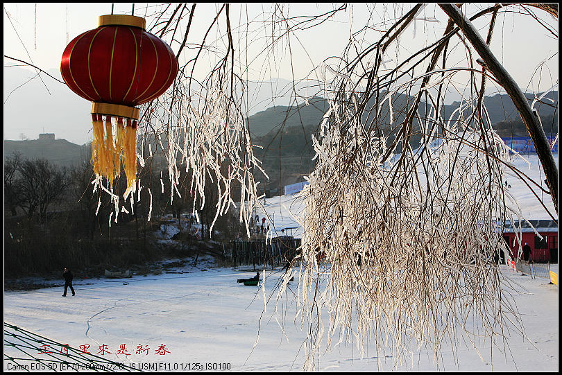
what depth is the red lantern at Roughly 2.58 m.
The lantern top cap is how far from the camera? Around 2.59 m.
What depth would a depth sensor at the camera report for the gold lantern tassel located at (130, 152)? About 2.61 m from the camera.
So how far is the red lantern located at (117, 85) from the gold lantern tassel located at (130, 152)? About 0.23 m.
Given 4 m, is the point at (209, 138) nearer the camera than that? Reply YES or NO. YES
Quick check: how far is the lantern top cap located at (121, 21) from the point at (209, 138)? About 0.55 m.
